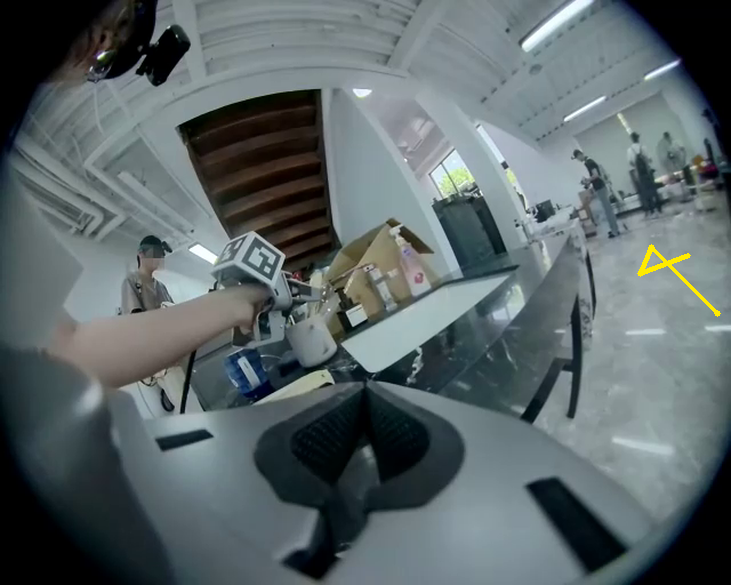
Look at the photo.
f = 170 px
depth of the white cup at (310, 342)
311mm
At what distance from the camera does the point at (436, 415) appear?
66mm
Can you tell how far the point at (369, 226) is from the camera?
1628mm
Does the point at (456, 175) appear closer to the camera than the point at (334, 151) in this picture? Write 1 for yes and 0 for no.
0
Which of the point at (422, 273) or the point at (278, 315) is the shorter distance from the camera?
the point at (278, 315)
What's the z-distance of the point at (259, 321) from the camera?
233mm
